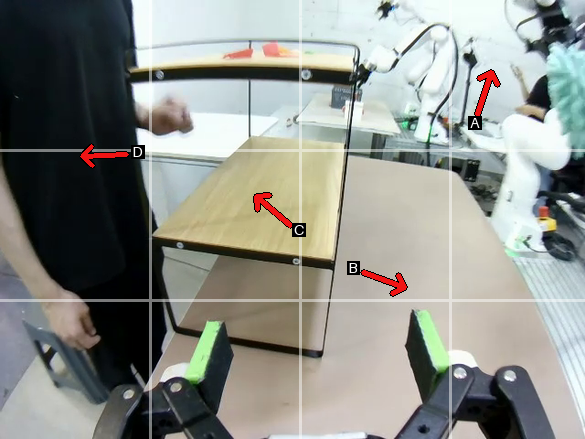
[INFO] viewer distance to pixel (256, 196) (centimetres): 44
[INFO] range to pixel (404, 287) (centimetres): 53
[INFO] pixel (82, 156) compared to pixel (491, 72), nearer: pixel (82, 156)
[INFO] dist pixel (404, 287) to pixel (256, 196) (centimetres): 29
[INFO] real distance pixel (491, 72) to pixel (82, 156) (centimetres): 363
